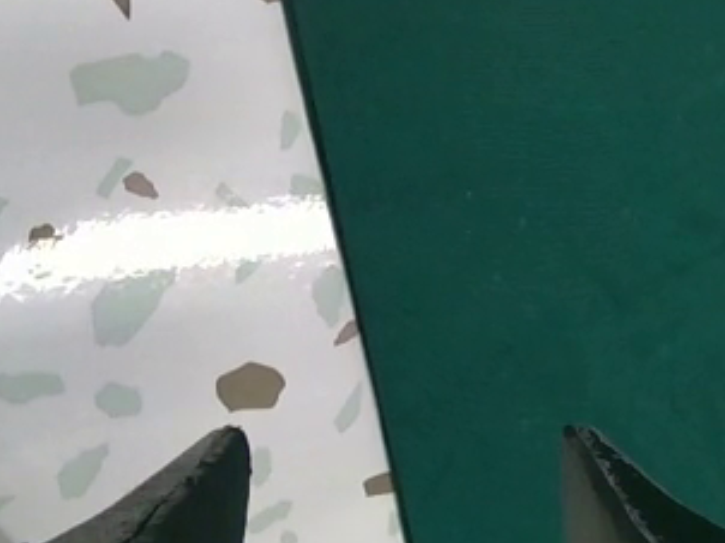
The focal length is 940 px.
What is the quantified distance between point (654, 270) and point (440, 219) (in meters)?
0.090

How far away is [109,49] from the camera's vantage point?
0.688 ft

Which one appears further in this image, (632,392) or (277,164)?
(632,392)

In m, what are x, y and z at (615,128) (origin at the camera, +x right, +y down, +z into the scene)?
(0.078, -0.044, 0.282)

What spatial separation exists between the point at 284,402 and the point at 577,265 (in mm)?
102

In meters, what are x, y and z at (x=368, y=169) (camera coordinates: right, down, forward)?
(0.002, -0.027, 0.247)

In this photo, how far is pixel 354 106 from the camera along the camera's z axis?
24.0 centimetres

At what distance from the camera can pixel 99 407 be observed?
0.232 meters

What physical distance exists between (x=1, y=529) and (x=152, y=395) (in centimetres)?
4.6

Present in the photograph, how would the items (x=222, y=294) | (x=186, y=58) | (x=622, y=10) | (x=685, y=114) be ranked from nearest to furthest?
(x=186, y=58) → (x=222, y=294) → (x=622, y=10) → (x=685, y=114)

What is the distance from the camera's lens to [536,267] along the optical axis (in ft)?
0.929

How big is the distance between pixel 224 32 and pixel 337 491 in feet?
0.434

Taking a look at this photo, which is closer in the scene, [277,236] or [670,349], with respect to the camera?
[277,236]

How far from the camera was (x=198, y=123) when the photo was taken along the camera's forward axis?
224 millimetres

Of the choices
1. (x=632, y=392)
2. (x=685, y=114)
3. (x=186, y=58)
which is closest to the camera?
(x=186, y=58)

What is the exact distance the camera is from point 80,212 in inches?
8.55

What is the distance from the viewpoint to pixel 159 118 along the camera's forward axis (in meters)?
0.219

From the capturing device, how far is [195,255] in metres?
0.233

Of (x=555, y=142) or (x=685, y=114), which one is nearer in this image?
(x=555, y=142)

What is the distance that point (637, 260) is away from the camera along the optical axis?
30.3 centimetres

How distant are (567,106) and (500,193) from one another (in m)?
0.033

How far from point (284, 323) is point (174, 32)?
7.8cm

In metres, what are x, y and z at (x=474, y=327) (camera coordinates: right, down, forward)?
(0.034, 0.017, 0.278)
